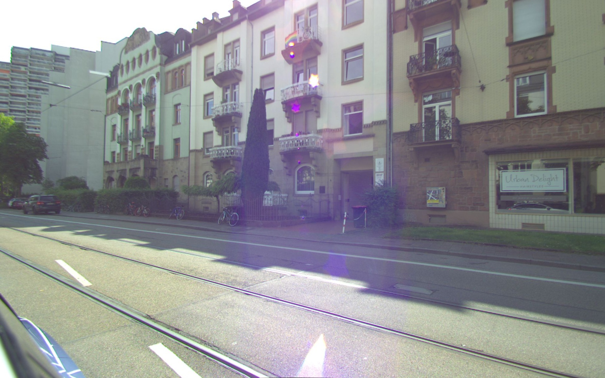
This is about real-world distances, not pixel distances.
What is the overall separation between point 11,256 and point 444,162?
1725cm

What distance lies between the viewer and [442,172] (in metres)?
16.3

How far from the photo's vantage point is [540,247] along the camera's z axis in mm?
9321

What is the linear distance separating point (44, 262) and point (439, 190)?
15864 millimetres

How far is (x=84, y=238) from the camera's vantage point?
11.8 m

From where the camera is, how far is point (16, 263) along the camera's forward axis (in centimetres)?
694

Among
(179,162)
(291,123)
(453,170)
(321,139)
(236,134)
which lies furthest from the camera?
(179,162)

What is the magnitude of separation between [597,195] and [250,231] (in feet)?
60.2

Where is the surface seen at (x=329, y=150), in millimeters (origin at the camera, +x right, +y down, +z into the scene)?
(2039, -2341, 20335)

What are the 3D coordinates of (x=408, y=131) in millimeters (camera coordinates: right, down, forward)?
(5813, -2872, 16562)

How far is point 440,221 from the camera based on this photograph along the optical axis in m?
16.5

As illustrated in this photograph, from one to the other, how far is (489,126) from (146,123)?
108 ft

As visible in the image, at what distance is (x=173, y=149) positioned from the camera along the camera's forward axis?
106ft

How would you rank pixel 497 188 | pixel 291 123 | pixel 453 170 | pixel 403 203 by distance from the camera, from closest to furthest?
pixel 497 188
pixel 453 170
pixel 403 203
pixel 291 123

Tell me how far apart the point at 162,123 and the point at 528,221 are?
32321mm

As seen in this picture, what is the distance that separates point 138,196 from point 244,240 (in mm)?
18217

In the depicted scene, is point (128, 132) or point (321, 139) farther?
point (128, 132)

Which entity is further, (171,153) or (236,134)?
(171,153)

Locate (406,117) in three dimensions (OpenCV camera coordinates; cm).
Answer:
(609, -382, 1762)

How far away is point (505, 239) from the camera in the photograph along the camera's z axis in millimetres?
10136

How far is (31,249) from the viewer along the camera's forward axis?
9.00m

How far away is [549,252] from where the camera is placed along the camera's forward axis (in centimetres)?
912

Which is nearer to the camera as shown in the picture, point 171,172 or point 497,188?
point 497,188
